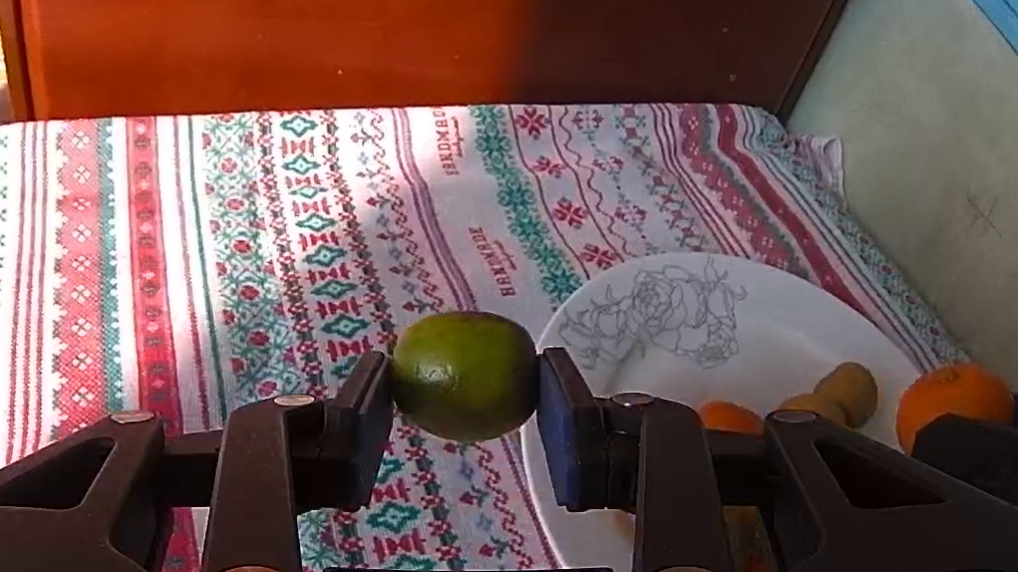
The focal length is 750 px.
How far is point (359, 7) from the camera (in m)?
0.326
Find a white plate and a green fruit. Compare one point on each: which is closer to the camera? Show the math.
White plate: at (676, 326), depth ≈ 29.9 cm
Green fruit: at (466, 375), depth ≈ 13.7 cm
Depths: 13.7 < 29.9
Closer to the camera: green fruit
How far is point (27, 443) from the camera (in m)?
0.197
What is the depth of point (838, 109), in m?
0.432
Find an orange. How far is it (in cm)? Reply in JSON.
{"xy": [731, 412], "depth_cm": 23.7}
